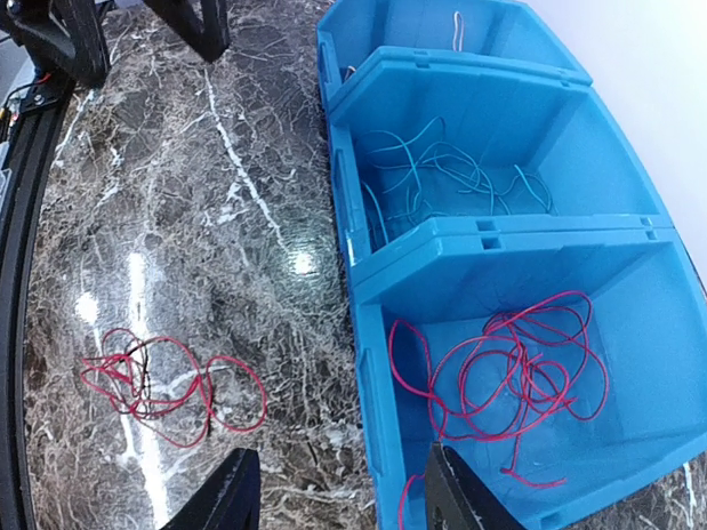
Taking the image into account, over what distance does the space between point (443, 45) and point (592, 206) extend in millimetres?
244

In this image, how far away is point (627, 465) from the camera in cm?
16.4

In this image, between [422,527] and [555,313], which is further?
[555,313]

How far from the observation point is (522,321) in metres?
0.297

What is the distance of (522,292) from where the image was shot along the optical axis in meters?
0.259

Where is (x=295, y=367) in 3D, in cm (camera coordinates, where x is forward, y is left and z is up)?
(26.6, 4.1, -7.2)

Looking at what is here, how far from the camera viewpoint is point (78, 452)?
213 mm

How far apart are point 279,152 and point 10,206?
29.5 cm

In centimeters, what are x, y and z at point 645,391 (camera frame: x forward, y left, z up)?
(24.0, -23.3, -9.9)

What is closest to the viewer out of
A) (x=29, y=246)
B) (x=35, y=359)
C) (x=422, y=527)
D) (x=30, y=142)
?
(x=422, y=527)

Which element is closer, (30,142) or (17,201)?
(17,201)

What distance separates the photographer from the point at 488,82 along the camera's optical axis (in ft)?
0.902

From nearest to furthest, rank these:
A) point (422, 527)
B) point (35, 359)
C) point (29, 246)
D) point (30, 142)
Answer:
point (422, 527), point (35, 359), point (29, 246), point (30, 142)

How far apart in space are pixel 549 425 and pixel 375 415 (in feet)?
0.505

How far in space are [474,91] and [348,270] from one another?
17.5cm

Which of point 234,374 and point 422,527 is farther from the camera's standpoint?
point 234,374

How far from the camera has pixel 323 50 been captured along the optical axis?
34.8 centimetres

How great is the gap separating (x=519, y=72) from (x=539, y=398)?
260 mm

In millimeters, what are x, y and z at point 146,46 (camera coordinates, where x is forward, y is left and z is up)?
(425, 279, 300)

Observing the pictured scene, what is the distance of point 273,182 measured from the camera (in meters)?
0.335

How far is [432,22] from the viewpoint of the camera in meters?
0.366

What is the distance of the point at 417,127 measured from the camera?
31.0 centimetres

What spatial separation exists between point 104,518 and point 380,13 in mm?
511
